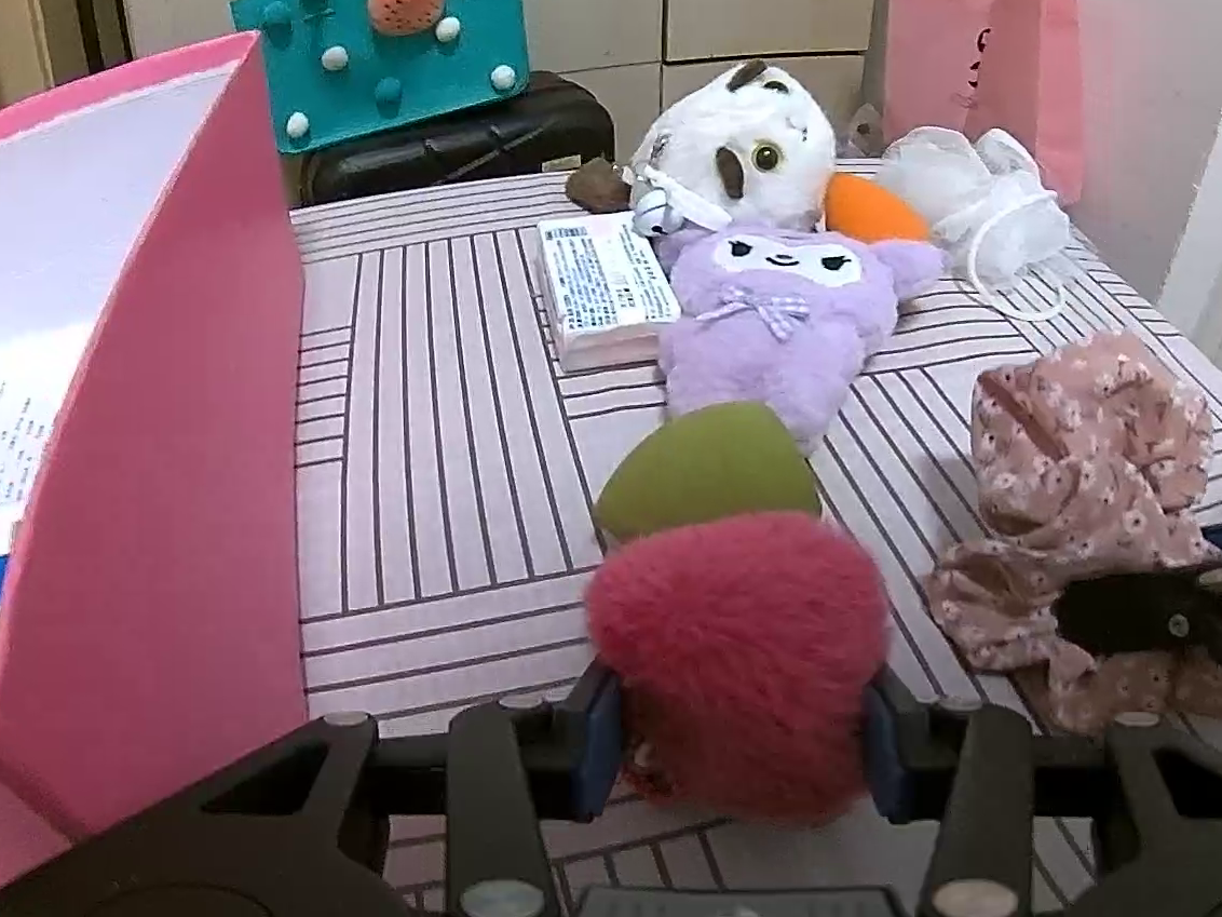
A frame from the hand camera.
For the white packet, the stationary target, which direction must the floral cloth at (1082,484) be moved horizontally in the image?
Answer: left
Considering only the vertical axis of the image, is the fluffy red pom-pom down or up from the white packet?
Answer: down
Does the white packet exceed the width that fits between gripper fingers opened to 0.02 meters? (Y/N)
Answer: Y
